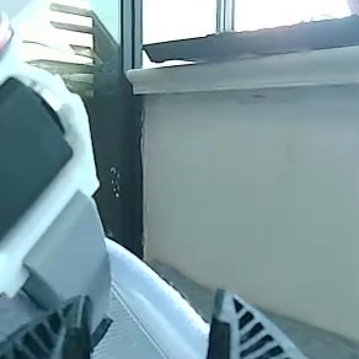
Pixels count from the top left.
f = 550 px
Please estimate how far the light sill located at [320, 63] lies from the pale wall located at [341, 231]. (in centimetres) Roughly is fine.
=> 16 centimeters
Guess how far the point at [161, 194] is from the lens. (in centimetres) Roughly is fine.
=> 77 centimeters
Camera-to-pale wall located at [341, 231] range? (in centimetres) Roughly is fine.
=> 55 centimeters
I want to know how far the point at [133, 48] is from the camera. (in centimetres) Roughly is fine.
=> 77 centimeters
